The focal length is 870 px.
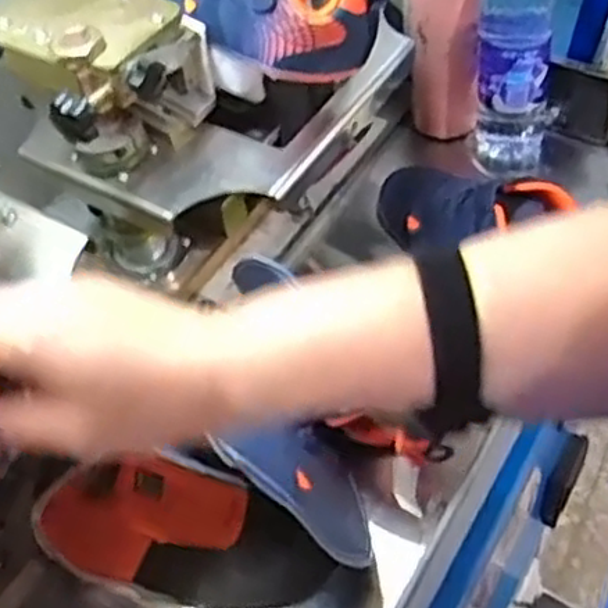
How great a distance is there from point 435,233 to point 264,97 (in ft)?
0.60

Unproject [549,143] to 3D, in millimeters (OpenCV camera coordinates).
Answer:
(233, -153, 812)

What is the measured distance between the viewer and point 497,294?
358mm

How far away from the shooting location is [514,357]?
361 mm

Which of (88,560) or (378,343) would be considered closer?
(378,343)

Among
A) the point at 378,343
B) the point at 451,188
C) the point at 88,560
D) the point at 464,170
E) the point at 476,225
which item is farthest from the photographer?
the point at 464,170

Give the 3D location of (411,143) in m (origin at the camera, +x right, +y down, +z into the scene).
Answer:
(0.107, -0.159, 0.844)

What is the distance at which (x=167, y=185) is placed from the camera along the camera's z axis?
62.6cm

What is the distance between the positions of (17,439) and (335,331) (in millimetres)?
147

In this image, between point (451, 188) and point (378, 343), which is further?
point (451, 188)

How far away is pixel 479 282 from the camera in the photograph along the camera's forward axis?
36.3cm

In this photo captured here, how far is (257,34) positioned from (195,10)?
7.4cm

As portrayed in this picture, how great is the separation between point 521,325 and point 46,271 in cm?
30.3

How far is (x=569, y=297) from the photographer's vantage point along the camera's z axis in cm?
35.2

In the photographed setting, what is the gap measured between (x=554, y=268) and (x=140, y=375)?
0.18 metres

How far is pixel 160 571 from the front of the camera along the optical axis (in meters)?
0.59

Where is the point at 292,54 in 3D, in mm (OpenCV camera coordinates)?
(-8, -168, 568)

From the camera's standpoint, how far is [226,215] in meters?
0.77

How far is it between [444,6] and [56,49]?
336 mm

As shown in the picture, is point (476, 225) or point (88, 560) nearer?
point (88, 560)

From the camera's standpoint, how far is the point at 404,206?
75.6 centimetres

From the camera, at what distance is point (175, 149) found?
0.66 meters

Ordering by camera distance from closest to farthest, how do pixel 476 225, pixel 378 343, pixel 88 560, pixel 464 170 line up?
pixel 378 343, pixel 88 560, pixel 476 225, pixel 464 170
